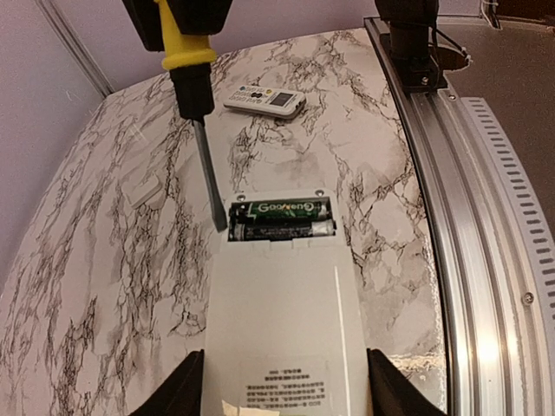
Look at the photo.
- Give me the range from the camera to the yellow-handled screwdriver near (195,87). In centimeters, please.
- It's about 8.8 cm away.
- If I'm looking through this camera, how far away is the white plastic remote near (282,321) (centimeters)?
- The depth is 9.4 cm.
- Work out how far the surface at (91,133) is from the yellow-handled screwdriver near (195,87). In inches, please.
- Straight line: 26.0 in.
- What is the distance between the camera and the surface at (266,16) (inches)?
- Somewhere near 21.5 in.
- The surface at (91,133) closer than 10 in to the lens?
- Nope.
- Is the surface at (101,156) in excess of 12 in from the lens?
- Yep.
